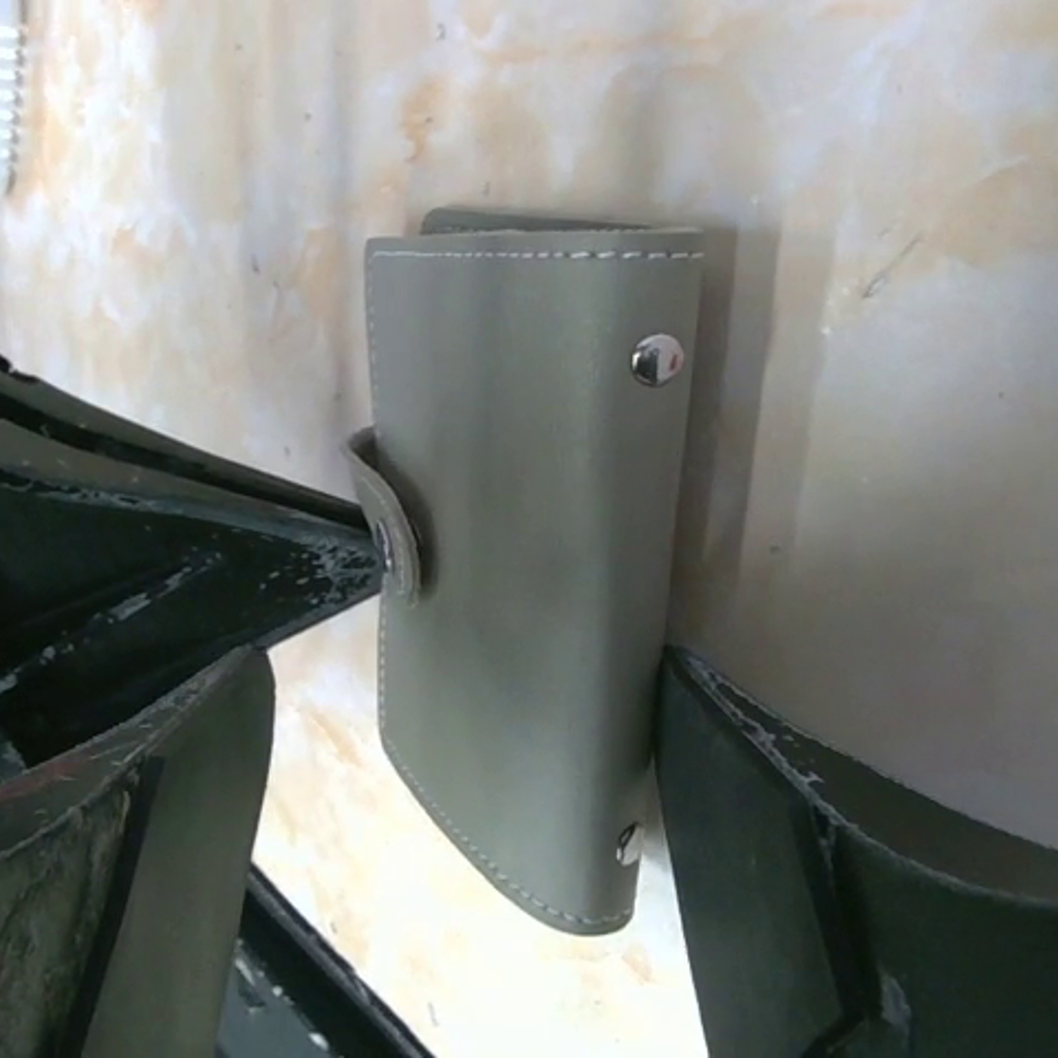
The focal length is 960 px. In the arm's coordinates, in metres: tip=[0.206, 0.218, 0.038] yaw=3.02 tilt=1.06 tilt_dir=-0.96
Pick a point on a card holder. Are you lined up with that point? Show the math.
Card holder: pixel (534, 314)
Where the gripper would land if lowered vertically: (499, 657)
Gap right in the image ≈ 0.013 m
Gap up in the image ≈ 0.054 m
Image right, in the arm's axes = (cos(yaw), sin(yaw)) = (cos(3.02), sin(3.02)) = (-0.993, 0.121)
Image up, in the arm's axes = (-sin(yaw), cos(yaw)) = (-0.121, -0.993)
Move = gap right · image right + gap up · image up = 0.013 · (-0.993, 0.121) + 0.054 · (-0.121, -0.993) = (-0.019, -0.052) m
Target = tip + move = (0.206, 0.218) + (-0.019, -0.052) = (0.187, 0.166) m
Distance to move = √((-0.019)² + (-0.052)²) = 0.055 m
Lined up (within 0.02 m)? 0.055 ≥ 0.02, so no
